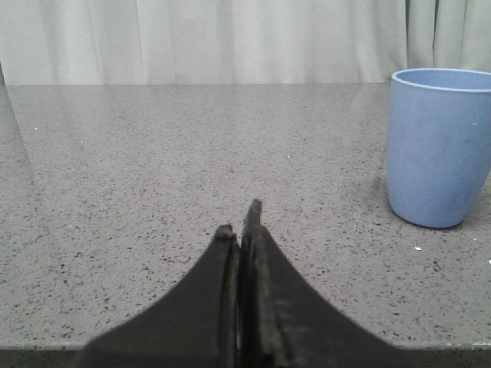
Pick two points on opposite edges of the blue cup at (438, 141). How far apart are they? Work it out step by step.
Real span ≈ 12.1 cm
Opposite edges: (438, 68), (438, 228)
Span in pixels = 228 − 68 = 160 px
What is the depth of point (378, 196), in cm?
32.7
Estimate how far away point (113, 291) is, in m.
0.22
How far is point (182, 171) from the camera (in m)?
0.38
